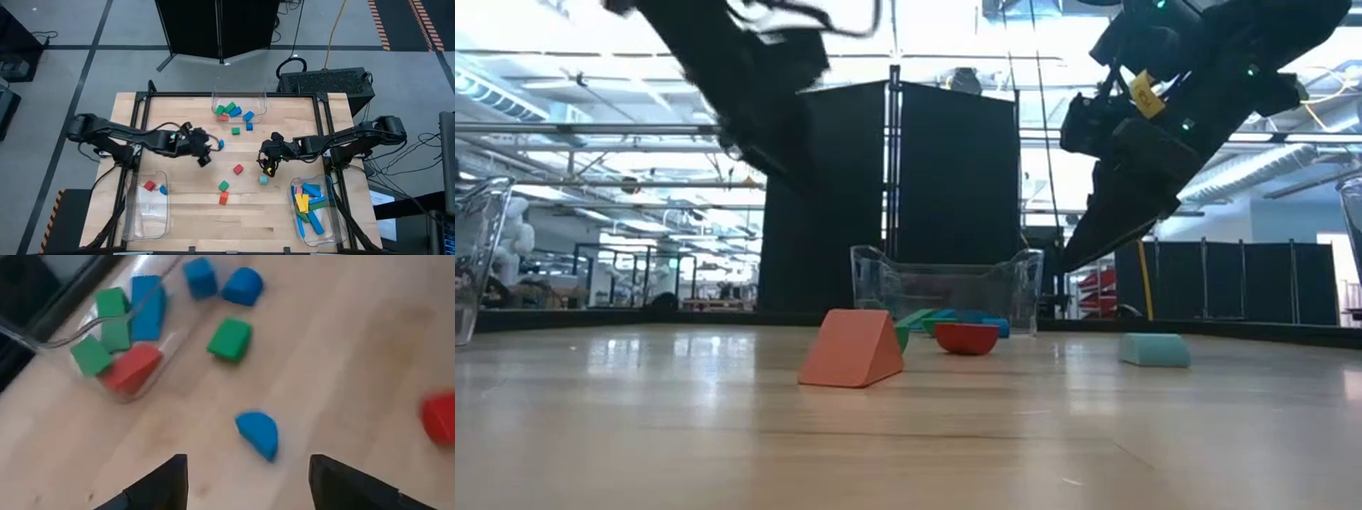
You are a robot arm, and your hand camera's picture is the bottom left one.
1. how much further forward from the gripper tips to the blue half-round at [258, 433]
10.9 cm.
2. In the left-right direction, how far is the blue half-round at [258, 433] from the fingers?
Right 1.8 cm.
